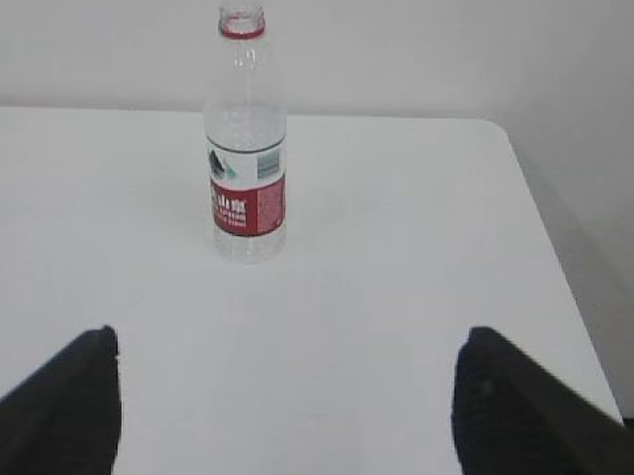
Prompt: When you look at this picture and think about how far things are from the camera, which would you say is nearer, the spot at 477,260 or the spot at 196,407?
Response: the spot at 196,407

Prompt: how far behind the spot at 510,447, depth-wise, is the spot at 116,57? Give it in cm. No need to be exact.
Response: around 59 centimeters

Prompt: Work out how far the spot at 252,465 is from the spot at 116,57. Give it in cm. No need to be exact.
Response: around 47 centimeters

Prompt: I want to know how far the spot at 387,346 is from the camera. Give it in cm. No need to be exact.
Response: around 50 centimeters

Prompt: Estimate how far from the lens the spot at 252,465 is. Give it in cm. No need to be exact.
Response: around 42 centimeters

Prompt: Give me the depth of the spot at 544,420. Give it in cm. No need to be exact.
Response: around 9 centimeters

Prompt: Estimate the true distance between the spot at 544,420 and the spot at 387,346. Give it in cm. No need to be exact.
Response: around 42 centimeters

